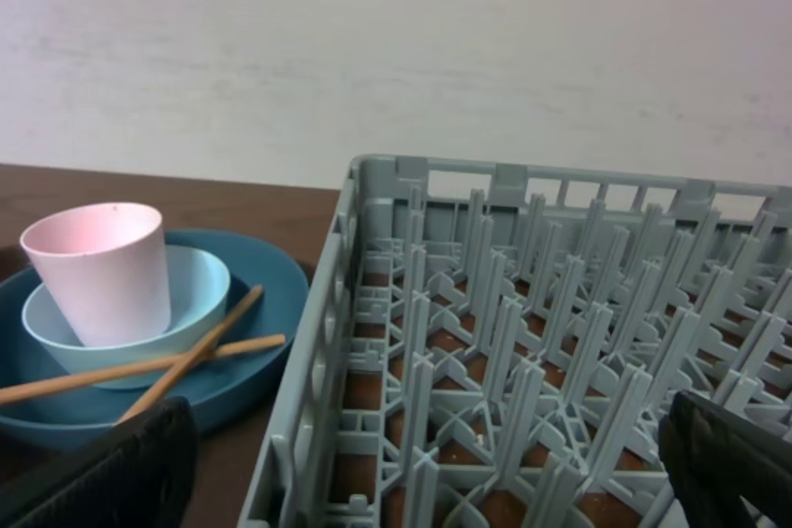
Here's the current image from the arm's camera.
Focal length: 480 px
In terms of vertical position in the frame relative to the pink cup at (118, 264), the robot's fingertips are further down.
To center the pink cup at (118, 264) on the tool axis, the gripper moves 18.2 cm to the left and 4.8 cm down.
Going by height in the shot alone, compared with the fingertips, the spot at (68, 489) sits lower.
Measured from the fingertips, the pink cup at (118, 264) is 26.3 cm away.
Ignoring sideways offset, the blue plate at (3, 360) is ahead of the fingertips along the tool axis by 16.0 cm.
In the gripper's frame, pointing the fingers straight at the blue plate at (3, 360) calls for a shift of 25.3 cm to the left and 10.1 cm down.
